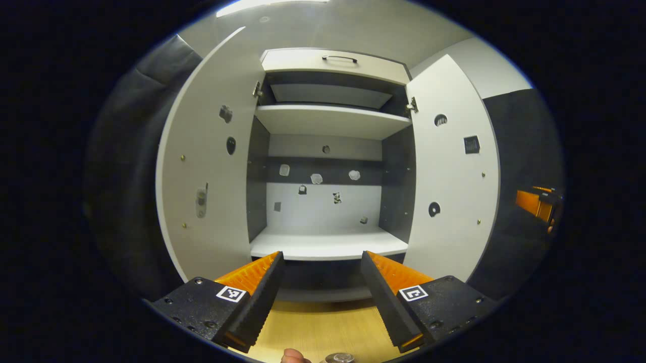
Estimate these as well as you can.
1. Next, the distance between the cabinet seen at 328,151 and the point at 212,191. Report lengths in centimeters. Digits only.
48.1
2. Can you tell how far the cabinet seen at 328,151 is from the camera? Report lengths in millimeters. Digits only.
626
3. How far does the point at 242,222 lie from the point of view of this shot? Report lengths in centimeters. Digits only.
33.9
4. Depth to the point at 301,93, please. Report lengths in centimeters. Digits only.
52.7
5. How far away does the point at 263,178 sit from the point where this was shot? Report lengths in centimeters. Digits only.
55.9
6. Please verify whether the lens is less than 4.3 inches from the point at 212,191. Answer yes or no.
no
